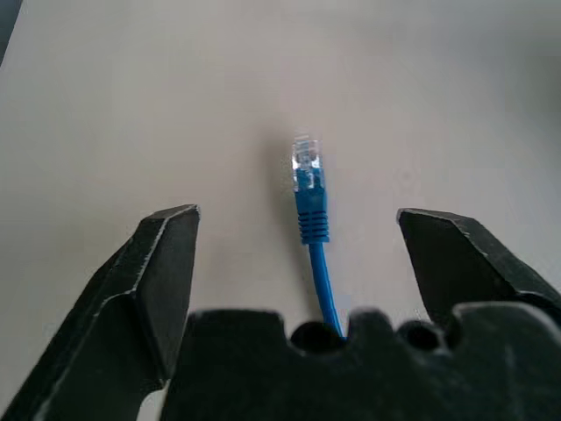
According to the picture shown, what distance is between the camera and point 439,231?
80mm

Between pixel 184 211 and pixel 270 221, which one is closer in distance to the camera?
pixel 184 211

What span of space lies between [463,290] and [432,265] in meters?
0.01

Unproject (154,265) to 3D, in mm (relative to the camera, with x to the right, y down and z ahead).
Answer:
(-23, 10, 66)

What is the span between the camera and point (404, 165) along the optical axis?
0.467 ft

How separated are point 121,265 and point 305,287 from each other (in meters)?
0.07

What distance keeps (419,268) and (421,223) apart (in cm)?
1.3

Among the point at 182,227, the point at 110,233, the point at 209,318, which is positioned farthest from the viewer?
the point at 110,233

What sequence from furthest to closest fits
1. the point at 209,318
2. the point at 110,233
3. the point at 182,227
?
the point at 110,233, the point at 182,227, the point at 209,318

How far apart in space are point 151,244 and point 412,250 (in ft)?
0.23

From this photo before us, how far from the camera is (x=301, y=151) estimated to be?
13.7 centimetres

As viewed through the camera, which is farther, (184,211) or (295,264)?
(295,264)

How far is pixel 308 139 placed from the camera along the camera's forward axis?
14.2cm

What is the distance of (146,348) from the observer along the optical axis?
0.206 ft

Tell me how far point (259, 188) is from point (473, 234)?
8.2cm

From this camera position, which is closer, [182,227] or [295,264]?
[182,227]

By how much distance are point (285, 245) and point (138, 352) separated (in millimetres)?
74

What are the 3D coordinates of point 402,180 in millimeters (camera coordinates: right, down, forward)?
(51, -12, 140)

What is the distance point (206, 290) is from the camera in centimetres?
11.5

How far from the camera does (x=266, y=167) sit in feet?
0.46

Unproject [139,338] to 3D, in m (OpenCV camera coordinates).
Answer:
(-0.024, 0.023, 0.062)

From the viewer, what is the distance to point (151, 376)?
6.5 cm

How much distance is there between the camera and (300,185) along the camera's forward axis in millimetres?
130
